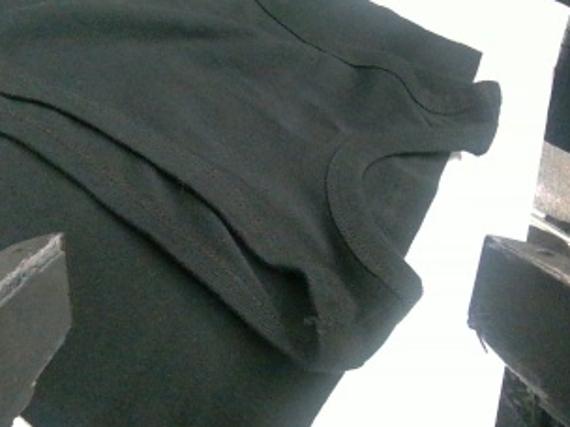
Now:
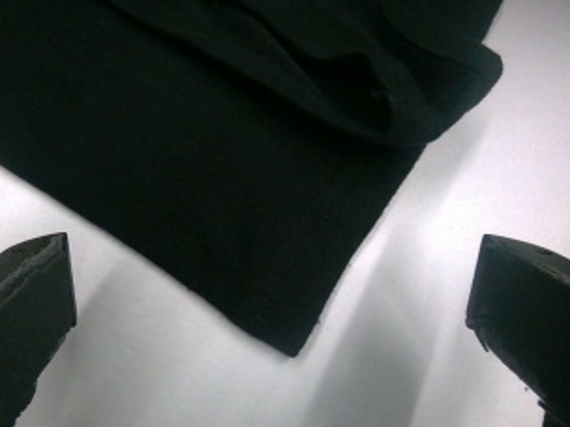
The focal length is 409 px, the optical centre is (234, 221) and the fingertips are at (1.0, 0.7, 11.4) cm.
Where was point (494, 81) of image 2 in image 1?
[412, 305]
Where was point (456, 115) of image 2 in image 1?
[378, 343]
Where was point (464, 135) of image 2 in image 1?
[386, 353]
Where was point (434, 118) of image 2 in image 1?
[357, 347]
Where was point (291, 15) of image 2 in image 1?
[246, 211]
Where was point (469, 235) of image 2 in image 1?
out of view
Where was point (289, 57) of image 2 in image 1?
[239, 256]
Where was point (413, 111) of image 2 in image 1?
[338, 339]
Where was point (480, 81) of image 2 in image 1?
[401, 308]
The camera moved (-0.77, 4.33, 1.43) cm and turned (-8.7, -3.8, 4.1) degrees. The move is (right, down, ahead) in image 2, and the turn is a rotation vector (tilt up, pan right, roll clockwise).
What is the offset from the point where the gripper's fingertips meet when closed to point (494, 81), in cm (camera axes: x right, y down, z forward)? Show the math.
Match in image 1: (412, 305)
Lens distortion: small
Corrected for the turn = (412, 305) rotated by (8.7, 3.8, -4.1) degrees = (445, 229)
Shift in y = 229 - 81 = 148 px
Pixels from centre = 229 - 221 = 8 px
Depth = (focal length * move down - pixels from centre * move ahead) / shift = (409 * 4.33 - 8 * 1.43) / 148 = (1770.97 - 11.44) / 148 = 1759.53 / 148 = 11.9 cm
Right of the camera = (x - centre x) * depth / focal length = (494 - 234) * 11.9 / 409 = 7.6 cm
Down from the camera = (y - centre y) * depth / focal length = (81 - 221) * 11.9 / 409 = -4.1 cm
Offset = (right, down, depth) - fingertips = (7.6, -4.1, 11.9) - (1.0, 0.7, 11.4) = (6.6, -4.8, 0.5) cm
Between the fingers? no
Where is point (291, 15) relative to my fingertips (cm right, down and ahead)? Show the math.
Match in image 1: (246, 211)
Lens distortion: small
Corrected for the turn = (246, 211) rotated by (8.7, 3.8, -4.1) degrees = (271, 146)
Shift in y = 146 - 15 = 131 px
Pixels from centre = 146 - 221 = -75 px
Depth = (focal length * move down - pixels from centre * move ahead) / shift = (409 * 4.33 - (-75) * 1.43) / 131 = (1770.97 - (-107.25)) / 131 = 1878.22 / 131 = 14.3 cm
Right of the camera = (x - centre x) * depth / focal length = (291 - 234) * 14.3 / 409 = 2.0 cm
Down from the camera = (y - centre y) * depth / focal length = (15 - 221) * 14.3 / 409 = -7.2 cm
Offset = (right, down, depth) - fingertips = (2.0, -7.2, 14.3) - (1.0, 0.7, 11.4) = (1.0, -7.9, 2.9) cm
Between the fingers? no
